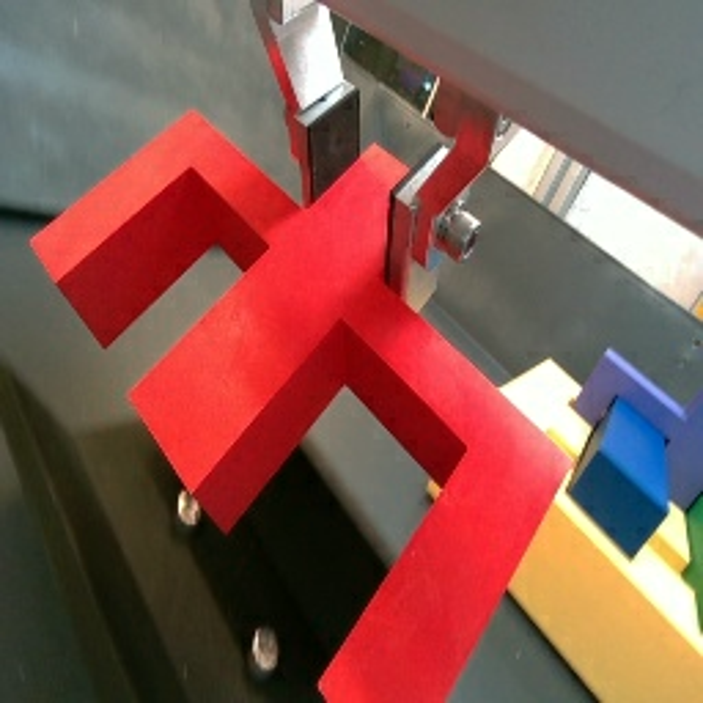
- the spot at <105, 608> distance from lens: 10.8 centimetres
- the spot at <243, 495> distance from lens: 12.2 centimetres
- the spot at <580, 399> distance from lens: 35.0 centimetres
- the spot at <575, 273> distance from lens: 49.1 centimetres
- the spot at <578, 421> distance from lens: 33.8 centimetres
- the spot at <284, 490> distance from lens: 17.3 centimetres
